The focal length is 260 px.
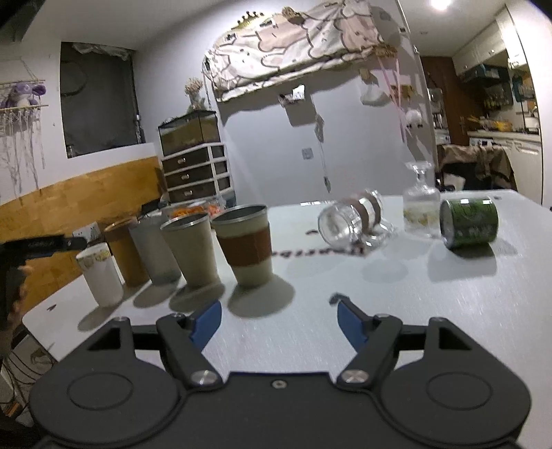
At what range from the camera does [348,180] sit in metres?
1.289

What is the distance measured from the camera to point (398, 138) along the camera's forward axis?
112.1 centimetres

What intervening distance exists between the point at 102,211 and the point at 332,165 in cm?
128.5

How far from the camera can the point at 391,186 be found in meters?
1.223

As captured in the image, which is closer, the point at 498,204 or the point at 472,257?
the point at 472,257

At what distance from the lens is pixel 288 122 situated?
1267 mm

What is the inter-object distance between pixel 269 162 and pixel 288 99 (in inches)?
14.67

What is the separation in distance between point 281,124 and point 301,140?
139mm

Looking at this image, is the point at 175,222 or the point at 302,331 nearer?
the point at 302,331

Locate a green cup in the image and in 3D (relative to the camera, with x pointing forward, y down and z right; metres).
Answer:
(468, 222), at (0.298, -0.025, 0.268)

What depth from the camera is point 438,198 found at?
1.262ft

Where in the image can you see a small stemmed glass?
(421, 204)

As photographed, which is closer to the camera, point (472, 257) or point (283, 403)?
point (283, 403)

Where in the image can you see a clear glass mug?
(351, 221)

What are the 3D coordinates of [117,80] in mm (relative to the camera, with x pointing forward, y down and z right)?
(1270, -1118, -1155)

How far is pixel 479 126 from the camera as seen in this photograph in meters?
2.247

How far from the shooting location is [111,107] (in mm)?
1259

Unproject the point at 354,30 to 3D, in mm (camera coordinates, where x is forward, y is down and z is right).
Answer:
(923, -1038, 358)

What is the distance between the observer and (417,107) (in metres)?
1.018

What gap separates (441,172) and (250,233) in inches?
47.66
